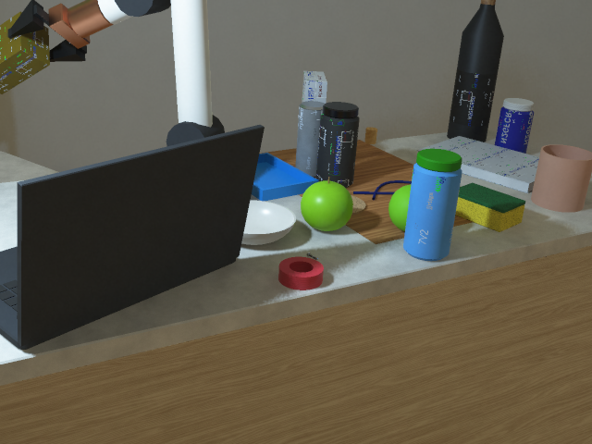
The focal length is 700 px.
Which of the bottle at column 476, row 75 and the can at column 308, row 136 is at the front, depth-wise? the can
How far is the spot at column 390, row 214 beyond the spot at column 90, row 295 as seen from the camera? ~0.30m
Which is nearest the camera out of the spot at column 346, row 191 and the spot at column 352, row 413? the spot at column 346, row 191
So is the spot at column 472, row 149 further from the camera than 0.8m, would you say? yes
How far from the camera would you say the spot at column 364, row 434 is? ~1.85m
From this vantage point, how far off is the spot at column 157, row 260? ~0.84m
